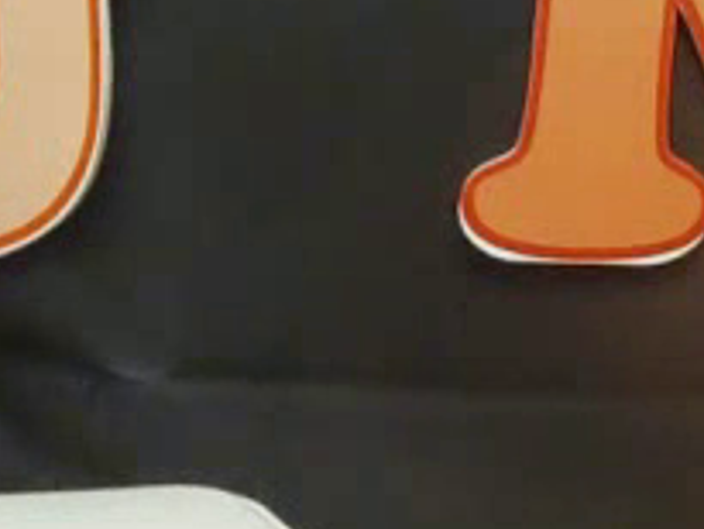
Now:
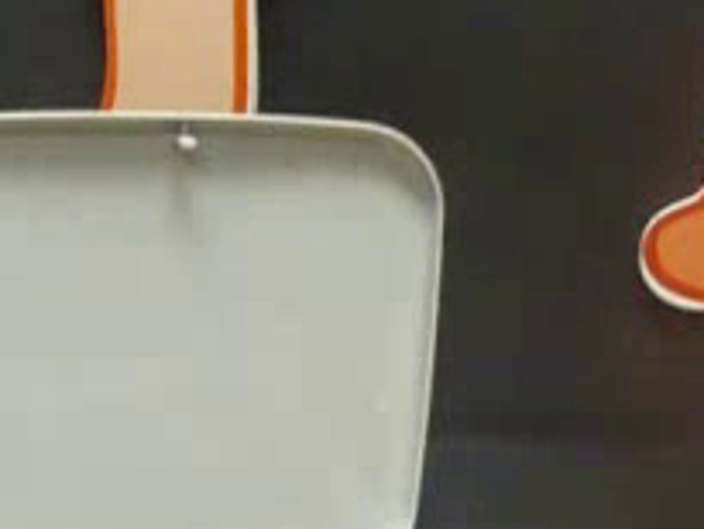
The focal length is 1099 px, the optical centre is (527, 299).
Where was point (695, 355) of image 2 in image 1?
[529, 310]
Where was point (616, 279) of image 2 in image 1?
[444, 236]
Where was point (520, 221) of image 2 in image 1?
[362, 190]
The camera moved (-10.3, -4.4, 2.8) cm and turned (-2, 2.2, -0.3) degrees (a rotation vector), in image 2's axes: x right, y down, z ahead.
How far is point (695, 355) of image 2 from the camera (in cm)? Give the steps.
Match in image 1: (529, 310)
Lens distortion: too large to triangulate
Depth by eye: about 51.6 cm
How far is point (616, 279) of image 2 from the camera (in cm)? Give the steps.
Match in image 1: (444, 236)
Lens distortion: too large to triangulate
Depth by eye: about 50.3 cm
